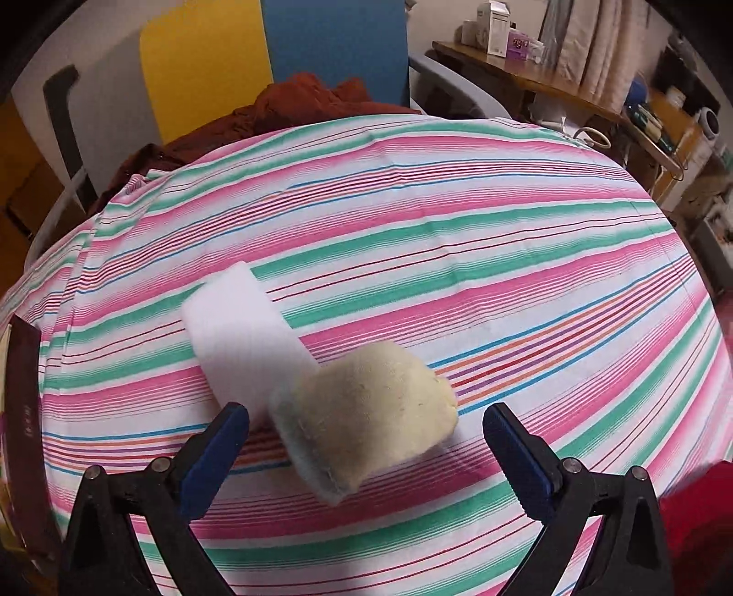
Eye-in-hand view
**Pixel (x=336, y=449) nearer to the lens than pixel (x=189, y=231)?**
yes

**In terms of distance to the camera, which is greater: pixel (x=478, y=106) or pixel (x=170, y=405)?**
pixel (x=478, y=106)

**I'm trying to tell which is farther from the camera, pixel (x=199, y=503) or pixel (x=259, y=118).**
pixel (x=259, y=118)

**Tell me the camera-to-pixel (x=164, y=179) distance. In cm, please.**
24.9

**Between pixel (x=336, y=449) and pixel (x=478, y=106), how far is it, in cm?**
52.2

